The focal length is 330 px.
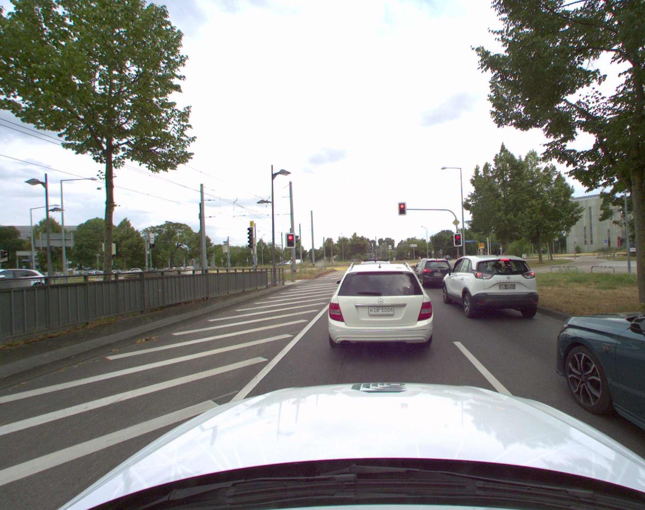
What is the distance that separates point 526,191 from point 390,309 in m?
30.7

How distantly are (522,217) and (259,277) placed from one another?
943 inches

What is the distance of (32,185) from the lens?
67.6 ft

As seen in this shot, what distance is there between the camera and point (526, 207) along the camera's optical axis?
27909 mm

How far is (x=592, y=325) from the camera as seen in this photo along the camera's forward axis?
2.81 meters

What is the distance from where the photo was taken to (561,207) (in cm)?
3361

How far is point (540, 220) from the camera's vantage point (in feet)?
106

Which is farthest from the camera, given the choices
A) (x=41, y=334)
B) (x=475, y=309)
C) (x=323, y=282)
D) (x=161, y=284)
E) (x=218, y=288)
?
(x=323, y=282)

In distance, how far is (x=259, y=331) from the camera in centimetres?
729

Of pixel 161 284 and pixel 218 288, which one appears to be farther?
pixel 218 288

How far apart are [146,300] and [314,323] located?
154 inches

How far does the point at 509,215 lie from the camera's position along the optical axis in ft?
90.3

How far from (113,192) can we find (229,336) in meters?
4.21

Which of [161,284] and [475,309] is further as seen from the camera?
[161,284]

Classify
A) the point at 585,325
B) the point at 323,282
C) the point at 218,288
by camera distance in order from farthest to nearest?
the point at 323,282
the point at 218,288
the point at 585,325

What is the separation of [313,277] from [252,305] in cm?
1335

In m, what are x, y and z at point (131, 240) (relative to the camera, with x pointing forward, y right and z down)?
(76.82, -39.29, -2.95)

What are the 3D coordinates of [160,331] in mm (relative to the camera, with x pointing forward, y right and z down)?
(7589, -3327, 1606)

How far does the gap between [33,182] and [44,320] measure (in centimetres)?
1869

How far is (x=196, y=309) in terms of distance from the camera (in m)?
10.0

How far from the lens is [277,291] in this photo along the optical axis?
15742 mm

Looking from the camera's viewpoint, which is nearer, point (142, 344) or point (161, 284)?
point (142, 344)

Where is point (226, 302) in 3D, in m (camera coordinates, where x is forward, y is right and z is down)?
(11.50, -3.06, 1.56)
